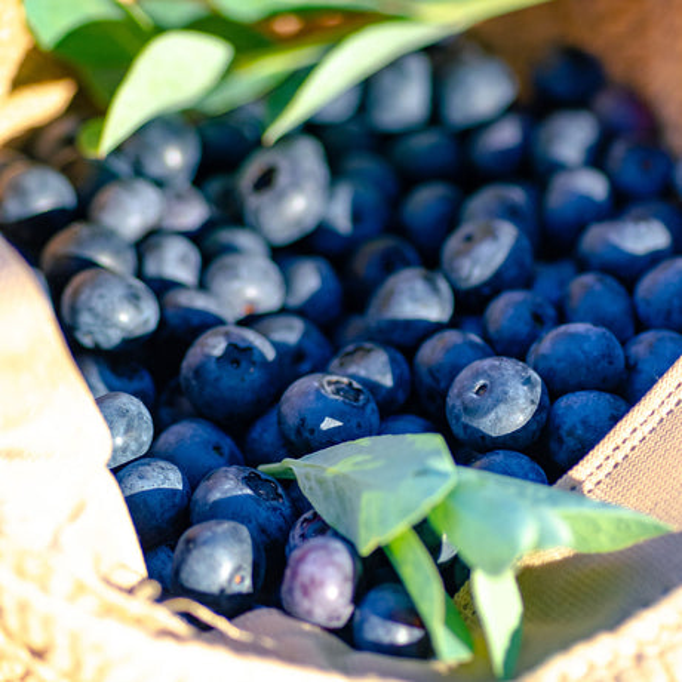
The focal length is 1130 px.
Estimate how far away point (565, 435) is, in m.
0.141
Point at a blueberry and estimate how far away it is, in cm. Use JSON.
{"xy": [285, 189], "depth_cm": 18.0}
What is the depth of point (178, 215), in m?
0.184
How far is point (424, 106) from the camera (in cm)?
20.2
